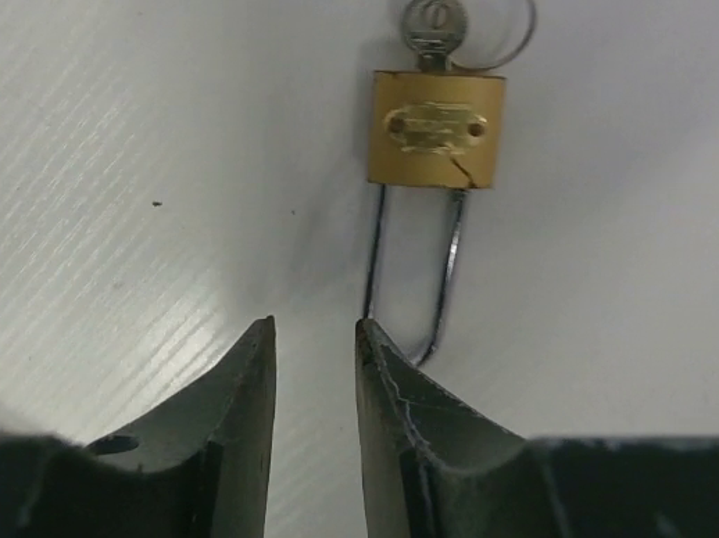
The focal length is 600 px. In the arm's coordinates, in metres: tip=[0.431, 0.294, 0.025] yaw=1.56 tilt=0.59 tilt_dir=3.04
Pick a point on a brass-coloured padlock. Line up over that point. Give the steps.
Brass-coloured padlock: at (435, 108)
Going straight down, the gripper lands at: (311, 309)
Error right in the image ≈ 0.027 m
Error up in the image ≈ 0.053 m
Image right, in the arm's axes = (cos(yaw), sin(yaw)) = (cos(1.56), sin(1.56)) = (0.011, 1.000)
Image up, in the arm's axes = (-sin(yaw), cos(yaw)) = (-1.000, 0.011)
Move = error right × image right + error up × image up = 0.027 × (0.011, 1.000) + 0.053 × (-1.000, 0.011) = (-0.053, 0.028) m
Target = tip + move = (0.431, 0.294) + (-0.053, 0.028) = (0.378, 0.322) m
Length of the move = √((-0.053)² + 0.028²) = 0.060 m
Lined up before the move (within 0.02 m)? 0.060 ≥ 0.02, so no
